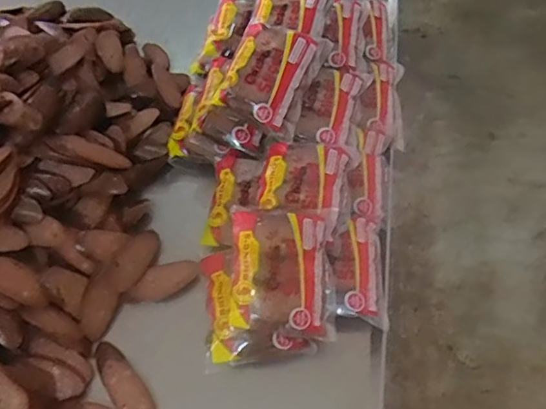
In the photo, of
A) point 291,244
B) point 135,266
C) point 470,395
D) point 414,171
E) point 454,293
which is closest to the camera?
point 291,244

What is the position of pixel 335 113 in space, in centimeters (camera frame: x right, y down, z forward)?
(7.9, -11.5, 65.2)

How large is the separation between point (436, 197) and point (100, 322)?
1.217 meters

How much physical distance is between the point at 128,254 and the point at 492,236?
1.237m

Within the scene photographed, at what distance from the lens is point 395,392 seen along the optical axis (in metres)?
1.350

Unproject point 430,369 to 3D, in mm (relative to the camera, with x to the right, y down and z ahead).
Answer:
(414, 434, 1362)

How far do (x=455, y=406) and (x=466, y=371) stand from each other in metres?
0.108

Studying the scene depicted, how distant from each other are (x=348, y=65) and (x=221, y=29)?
186mm

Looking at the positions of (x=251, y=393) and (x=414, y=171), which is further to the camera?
(x=414, y=171)

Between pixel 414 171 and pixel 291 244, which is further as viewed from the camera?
pixel 414 171

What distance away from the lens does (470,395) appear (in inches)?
50.16

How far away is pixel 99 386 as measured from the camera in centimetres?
58.0

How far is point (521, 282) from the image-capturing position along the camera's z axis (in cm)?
147.0

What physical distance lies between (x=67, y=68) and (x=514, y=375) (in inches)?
49.39

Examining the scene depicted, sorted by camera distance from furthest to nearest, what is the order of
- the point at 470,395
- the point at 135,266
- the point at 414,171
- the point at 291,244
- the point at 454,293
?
the point at 414,171, the point at 454,293, the point at 470,395, the point at 135,266, the point at 291,244

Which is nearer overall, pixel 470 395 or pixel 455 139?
pixel 470 395

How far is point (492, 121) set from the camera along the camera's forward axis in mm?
1733

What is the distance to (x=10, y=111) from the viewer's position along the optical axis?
593 mm

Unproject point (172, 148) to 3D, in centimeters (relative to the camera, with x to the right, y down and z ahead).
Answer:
(-13.6, -7.6, 70.1)

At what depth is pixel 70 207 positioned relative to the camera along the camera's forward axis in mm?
629

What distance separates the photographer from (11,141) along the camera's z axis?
59.4 centimetres

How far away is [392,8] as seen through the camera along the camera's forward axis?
83.4 cm

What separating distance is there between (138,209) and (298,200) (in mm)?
215
